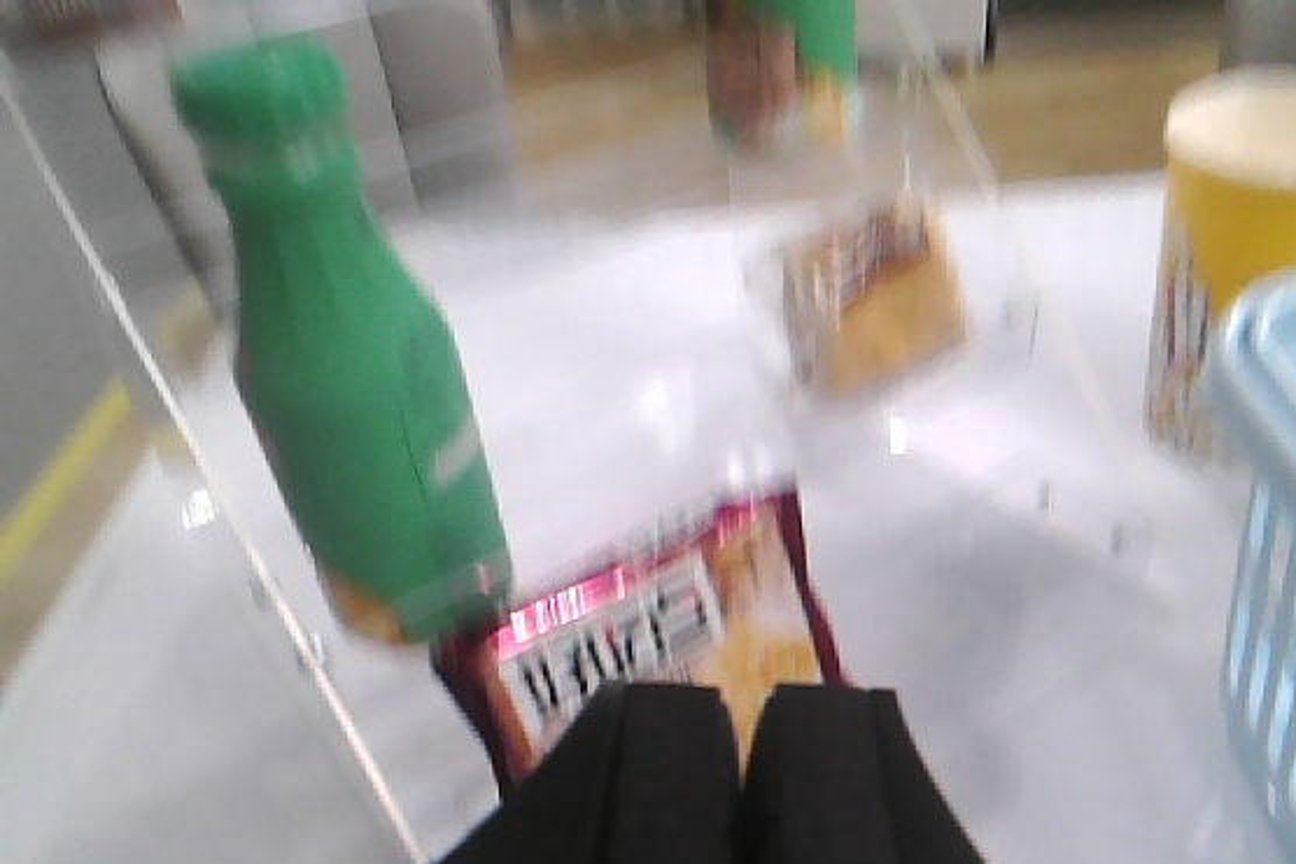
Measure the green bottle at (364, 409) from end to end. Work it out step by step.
Physical span ≈ 18.7 cm
Opposite edges: (216, 52), (454, 626)
Span in pixels = √((454 - 216)² + (626 - 52)²) = 621 px
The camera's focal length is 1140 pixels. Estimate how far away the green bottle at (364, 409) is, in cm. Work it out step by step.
Depth = focal length × physical span / span in pixels = 1140 × 18.7 / 621 = 34.3 cm
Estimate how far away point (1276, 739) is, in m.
0.422
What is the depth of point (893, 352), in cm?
48.6
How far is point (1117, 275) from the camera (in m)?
0.775
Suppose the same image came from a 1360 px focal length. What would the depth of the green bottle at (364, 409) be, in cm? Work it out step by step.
Depth = focal length × physical span / span in pixels = 1360 × 18.7 / 621 = 41.0 cm
